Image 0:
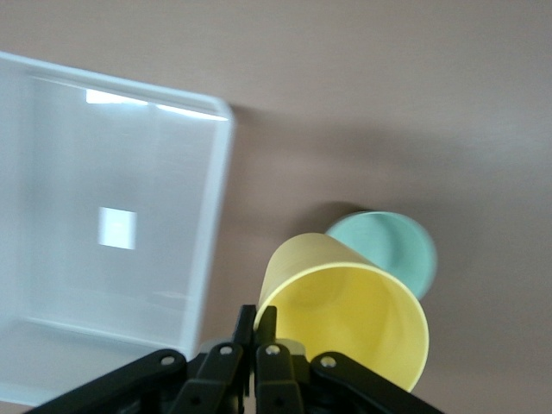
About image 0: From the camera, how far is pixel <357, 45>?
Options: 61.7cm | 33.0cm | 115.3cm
33.0cm

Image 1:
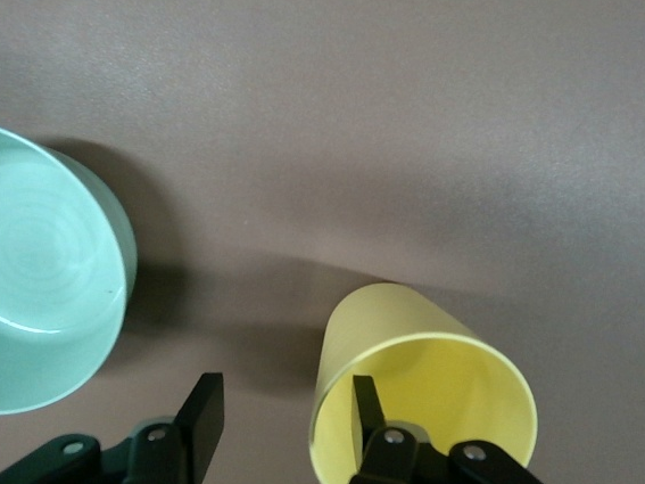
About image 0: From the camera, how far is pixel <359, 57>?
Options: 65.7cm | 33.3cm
33.3cm

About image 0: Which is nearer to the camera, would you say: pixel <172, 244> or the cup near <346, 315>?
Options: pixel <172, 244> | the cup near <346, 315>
the cup near <346, 315>

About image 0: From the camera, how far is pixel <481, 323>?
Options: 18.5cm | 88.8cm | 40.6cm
40.6cm

